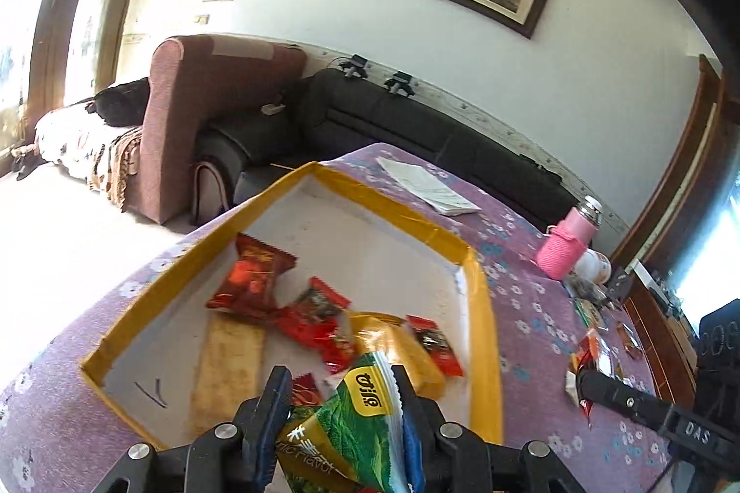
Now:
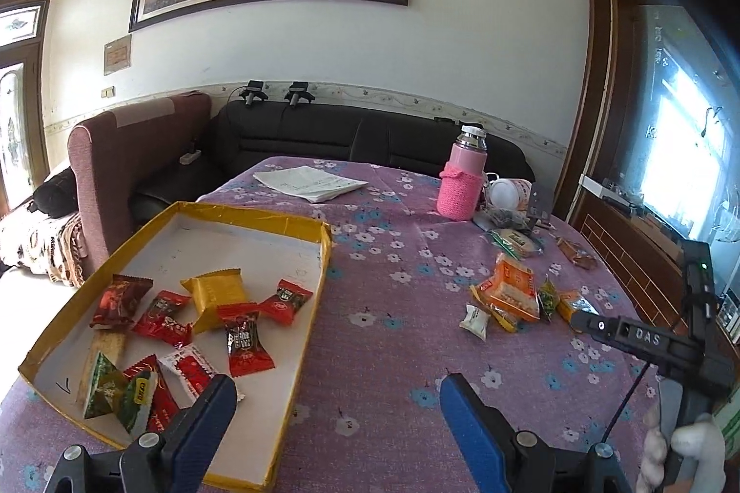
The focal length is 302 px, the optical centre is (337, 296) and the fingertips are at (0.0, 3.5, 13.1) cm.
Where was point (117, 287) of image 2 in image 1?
[260, 259]
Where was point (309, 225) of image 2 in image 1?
[454, 244]
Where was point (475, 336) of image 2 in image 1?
[572, 403]
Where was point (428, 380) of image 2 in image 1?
[544, 436]
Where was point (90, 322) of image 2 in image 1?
[206, 299]
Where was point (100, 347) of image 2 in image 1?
[226, 343]
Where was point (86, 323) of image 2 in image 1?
[193, 296]
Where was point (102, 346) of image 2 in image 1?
[229, 342]
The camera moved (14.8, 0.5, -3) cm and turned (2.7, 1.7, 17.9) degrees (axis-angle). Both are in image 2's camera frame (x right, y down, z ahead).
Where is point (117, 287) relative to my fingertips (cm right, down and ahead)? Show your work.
In image 1: (260, 259)
Lens distortion: too large to triangulate
Depth by eye ≈ 22.8 cm
Right of the camera ≈ -20.6 cm
Down from the camera ≈ -0.8 cm
Offset = (right, down, depth) − fingertips = (-20.6, -0.8, 22.8) − (0.0, 3.5, 13.1) = (-20.6, -4.3, 9.7) cm
Would closing now pinch that exact spot? no
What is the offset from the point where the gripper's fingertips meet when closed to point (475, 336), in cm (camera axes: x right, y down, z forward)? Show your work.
In image 1: (572, 403)
Lens distortion: too large to triangulate
Depth by eye ≈ 29.4 cm
Right of the camera ≈ 14.6 cm
Down from the camera ≈ 4.3 cm
Offset = (right, down, depth) − fingertips = (14.6, 4.3, 29.4) − (0.0, 3.5, 13.1) = (14.6, 0.8, 16.3) cm
Would closing now pinch that exact spot? no
